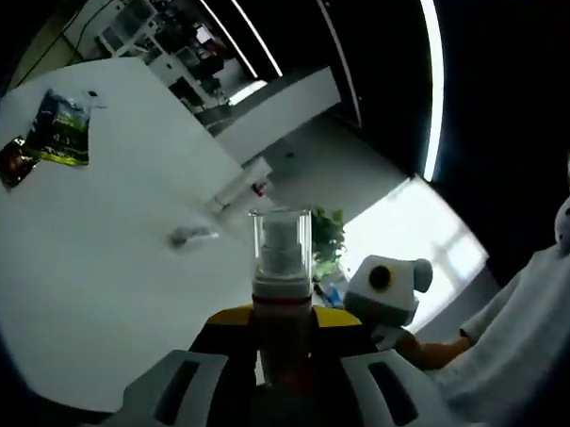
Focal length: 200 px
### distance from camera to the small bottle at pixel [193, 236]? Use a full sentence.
The camera is separated from the small bottle at pixel [193, 236] by 11.7 in.

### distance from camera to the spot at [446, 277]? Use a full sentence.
The camera is separated from the spot at [446, 277] by 70.8 in.

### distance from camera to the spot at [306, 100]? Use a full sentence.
The camera is separated from the spot at [306, 100] by 110.0 in.

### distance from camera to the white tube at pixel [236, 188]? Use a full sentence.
The camera is separated from the white tube at pixel [236, 188] by 18.0 in.

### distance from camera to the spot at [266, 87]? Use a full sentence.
The camera is separated from the spot at [266, 87] by 110.3 in.

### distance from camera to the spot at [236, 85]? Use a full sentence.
The camera is separated from the spot at [236, 85] by 188.3 in.

